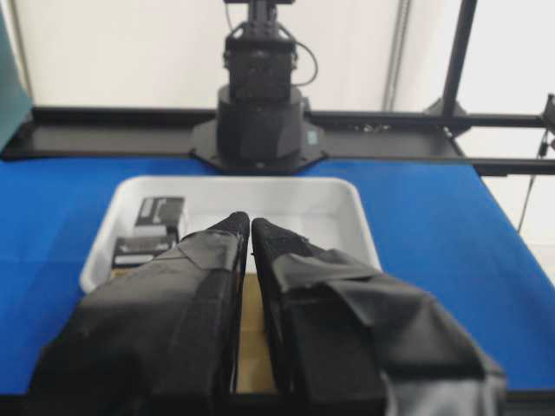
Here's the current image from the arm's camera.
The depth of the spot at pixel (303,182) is 65 cm.
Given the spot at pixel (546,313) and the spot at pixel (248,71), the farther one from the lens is the spot at pixel (248,71).
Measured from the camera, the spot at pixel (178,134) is 84 cm away.
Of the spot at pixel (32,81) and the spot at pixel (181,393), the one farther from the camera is the spot at pixel (32,81).
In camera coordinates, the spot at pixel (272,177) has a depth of 70 cm.
